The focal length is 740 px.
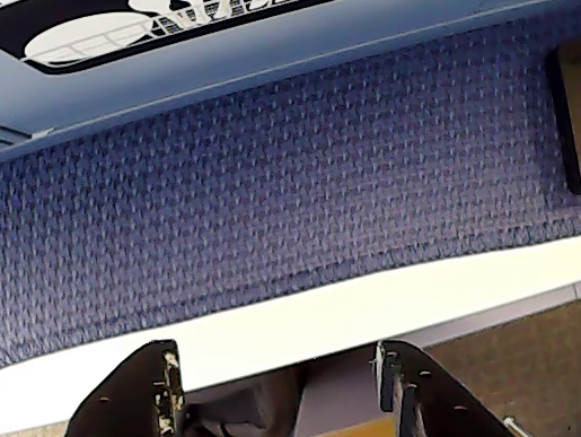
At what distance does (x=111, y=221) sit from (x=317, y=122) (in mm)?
102

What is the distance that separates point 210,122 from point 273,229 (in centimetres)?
5.5

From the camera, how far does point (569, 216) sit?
1.033 feet

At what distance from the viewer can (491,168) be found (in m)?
0.316

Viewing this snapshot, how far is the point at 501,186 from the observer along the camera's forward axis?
1.037ft

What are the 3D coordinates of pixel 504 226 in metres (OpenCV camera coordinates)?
(0.093, 0.003, 0.317)

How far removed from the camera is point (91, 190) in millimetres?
331

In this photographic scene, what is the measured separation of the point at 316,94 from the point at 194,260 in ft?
0.297

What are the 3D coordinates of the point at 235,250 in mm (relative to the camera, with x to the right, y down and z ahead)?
(-24, 14, 328)

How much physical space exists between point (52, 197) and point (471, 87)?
0.192 metres

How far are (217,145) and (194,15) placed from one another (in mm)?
95

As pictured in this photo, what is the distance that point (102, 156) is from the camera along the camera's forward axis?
33.0 centimetres

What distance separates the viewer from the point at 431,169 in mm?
319

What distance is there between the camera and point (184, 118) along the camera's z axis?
0.327m

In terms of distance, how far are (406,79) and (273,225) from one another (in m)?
0.086

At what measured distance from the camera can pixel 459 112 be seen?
0.316 meters

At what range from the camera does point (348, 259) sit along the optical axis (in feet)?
1.064

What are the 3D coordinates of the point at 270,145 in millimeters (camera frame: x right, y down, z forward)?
(-9, -32, 324)
